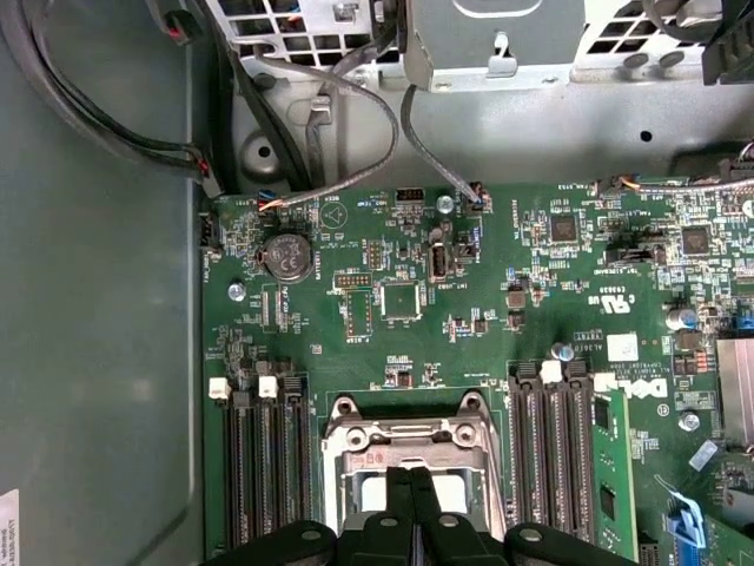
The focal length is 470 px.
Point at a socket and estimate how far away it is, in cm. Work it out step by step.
Position in the image: (407, 440)
Endpoints: (323, 471), (499, 464)
Span in pixels = √((499 − 323)² + (471 − 464)²) = 176 px
Actual span ≈ 7.5 cm
Distance from the camera = focal length × actual span ÷ span in pixels = 470 × 7.5 ÷ 176 = 20.0 cm
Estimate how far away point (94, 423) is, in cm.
13.4
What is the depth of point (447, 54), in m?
0.13
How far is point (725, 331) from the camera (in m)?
0.20
